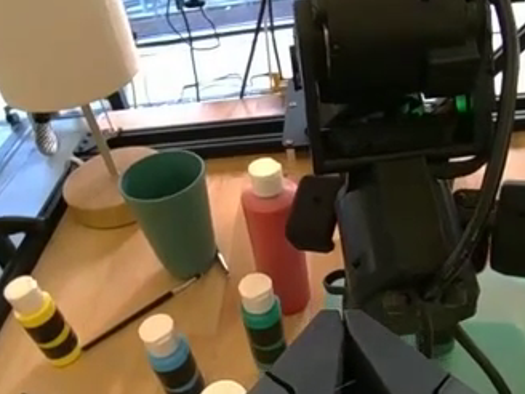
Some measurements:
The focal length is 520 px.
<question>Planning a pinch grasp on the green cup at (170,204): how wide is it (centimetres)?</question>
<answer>approximately 7.0 cm</answer>
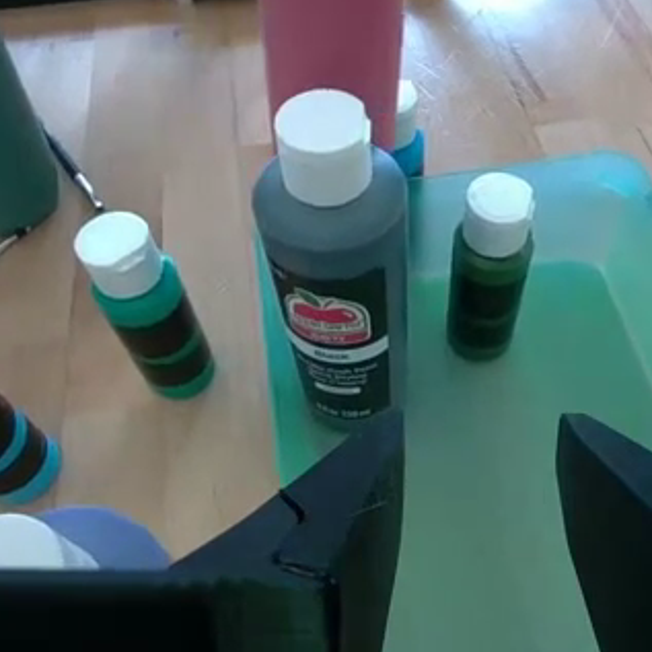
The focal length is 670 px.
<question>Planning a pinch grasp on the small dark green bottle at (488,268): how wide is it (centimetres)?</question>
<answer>approximately 3.3 cm</answer>
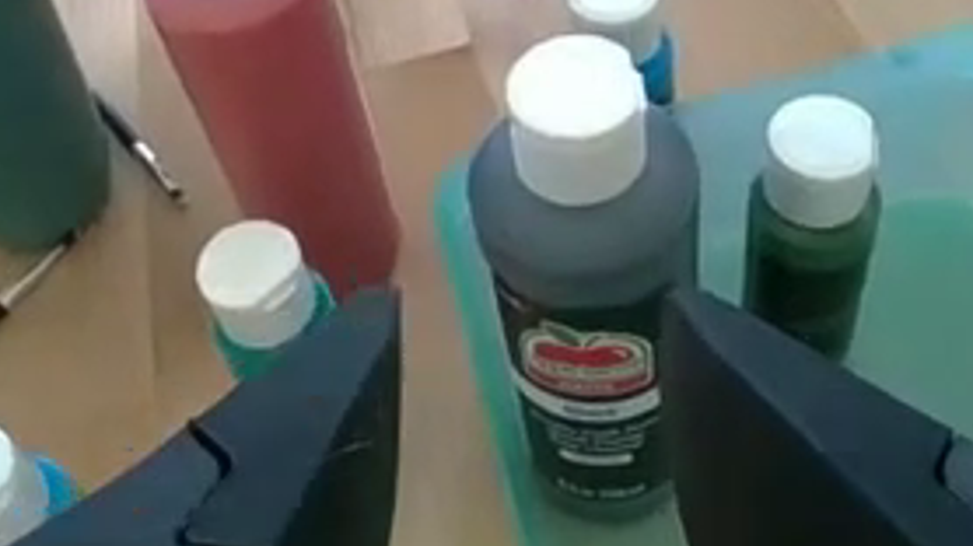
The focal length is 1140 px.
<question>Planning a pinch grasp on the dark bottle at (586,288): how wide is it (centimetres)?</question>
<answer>approximately 4.2 cm</answer>
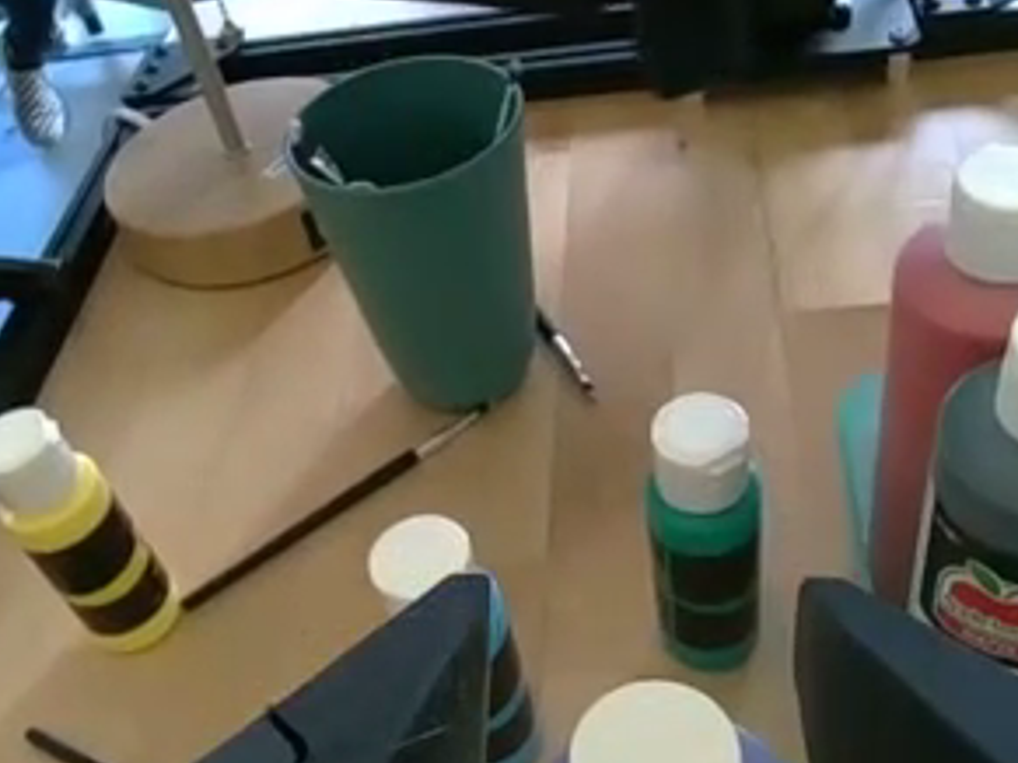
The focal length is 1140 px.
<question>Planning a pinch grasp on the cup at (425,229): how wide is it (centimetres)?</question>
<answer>approximately 7.3 cm</answer>
